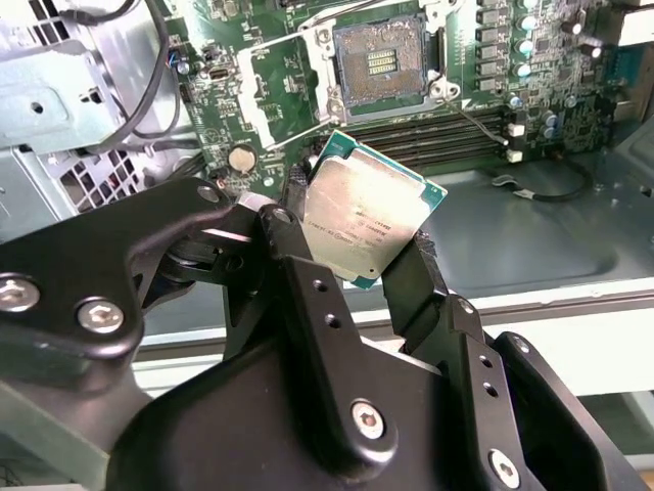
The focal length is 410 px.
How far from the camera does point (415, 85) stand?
0.278m

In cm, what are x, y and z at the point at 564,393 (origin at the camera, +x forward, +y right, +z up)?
(9.9, 5.9, -3.7)

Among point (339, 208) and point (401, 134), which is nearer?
point (339, 208)

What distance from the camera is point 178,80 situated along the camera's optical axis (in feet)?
0.931

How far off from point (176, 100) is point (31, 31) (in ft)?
0.302

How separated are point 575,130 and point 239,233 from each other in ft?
0.955

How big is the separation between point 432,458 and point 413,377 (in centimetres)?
1.9

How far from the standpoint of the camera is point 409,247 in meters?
0.149

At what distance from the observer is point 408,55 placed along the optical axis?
0.267 metres

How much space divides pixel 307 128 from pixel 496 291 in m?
0.175

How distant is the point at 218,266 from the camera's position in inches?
4.22

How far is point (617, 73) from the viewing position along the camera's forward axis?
26.8 cm

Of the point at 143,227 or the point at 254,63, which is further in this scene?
the point at 254,63

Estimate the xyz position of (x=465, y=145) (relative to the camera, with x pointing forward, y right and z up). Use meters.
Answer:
(0.303, 0.105, 0.073)

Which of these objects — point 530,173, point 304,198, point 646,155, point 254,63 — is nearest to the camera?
point 304,198

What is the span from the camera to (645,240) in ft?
0.726

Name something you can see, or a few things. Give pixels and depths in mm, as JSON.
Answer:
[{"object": "cpu", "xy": [370, 217], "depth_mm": 145}]

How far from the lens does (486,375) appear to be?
0.089 meters
